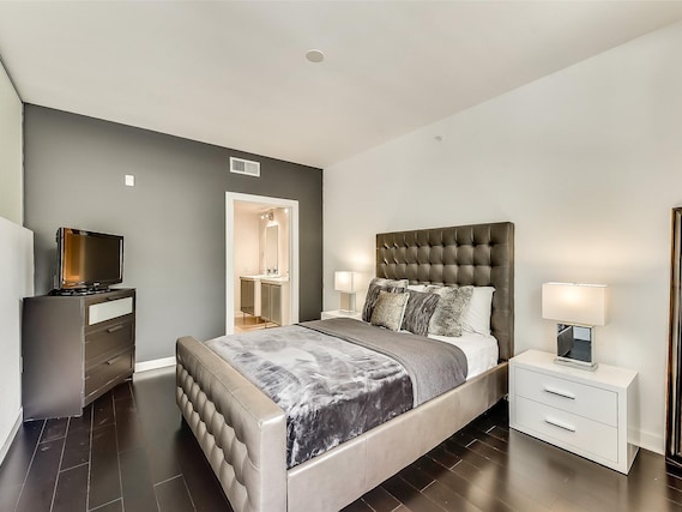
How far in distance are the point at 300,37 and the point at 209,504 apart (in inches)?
109

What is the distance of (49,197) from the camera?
3298 mm

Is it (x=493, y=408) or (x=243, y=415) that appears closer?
(x=243, y=415)

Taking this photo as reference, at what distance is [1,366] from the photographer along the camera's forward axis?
2222 mm

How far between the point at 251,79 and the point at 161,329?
290 cm

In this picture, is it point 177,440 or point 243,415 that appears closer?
point 243,415

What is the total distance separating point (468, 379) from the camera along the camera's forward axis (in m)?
2.35

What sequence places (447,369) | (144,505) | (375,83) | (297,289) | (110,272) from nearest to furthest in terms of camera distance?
(144,505)
(447,369)
(375,83)
(110,272)
(297,289)

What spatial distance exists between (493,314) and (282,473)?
86.6 inches

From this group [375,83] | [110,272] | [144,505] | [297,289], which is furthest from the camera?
[297,289]

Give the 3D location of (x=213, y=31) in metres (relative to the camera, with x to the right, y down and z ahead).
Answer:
(-0.80, -1.43, 2.12)

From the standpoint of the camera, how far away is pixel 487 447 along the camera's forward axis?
7.06ft

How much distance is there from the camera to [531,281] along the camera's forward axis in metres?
2.67

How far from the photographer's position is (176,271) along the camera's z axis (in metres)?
3.99

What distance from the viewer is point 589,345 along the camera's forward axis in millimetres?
2217

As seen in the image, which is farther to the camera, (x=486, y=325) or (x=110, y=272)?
(x=110, y=272)

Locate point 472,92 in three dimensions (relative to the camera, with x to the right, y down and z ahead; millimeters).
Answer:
(1169, -1437, 2807)

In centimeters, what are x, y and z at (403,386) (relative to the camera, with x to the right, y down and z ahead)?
(38, 78, 192)

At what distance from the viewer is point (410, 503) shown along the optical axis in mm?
1675

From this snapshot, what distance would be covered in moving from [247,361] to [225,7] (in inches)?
82.8

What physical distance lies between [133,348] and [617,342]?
434 cm

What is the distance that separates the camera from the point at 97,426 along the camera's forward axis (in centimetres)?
255

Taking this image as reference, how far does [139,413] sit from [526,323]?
331 cm
